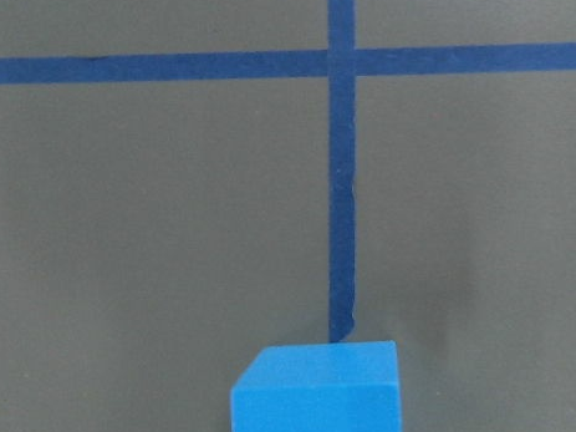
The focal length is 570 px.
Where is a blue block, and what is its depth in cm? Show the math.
Location: (315, 408)
Edge pixels: (233, 426), (401, 419)
Size in pixels = sqrt((401 - 233)**2 + (426 - 419)**2) = 168 px
Actual size ~ 5.0 cm
Distance from the camera = focal length * actual size / size in pixels = 570 * 5.0 / 168 = 17.0 cm
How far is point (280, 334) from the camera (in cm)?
24.0
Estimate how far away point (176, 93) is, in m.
0.24
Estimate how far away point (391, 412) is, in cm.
16.7
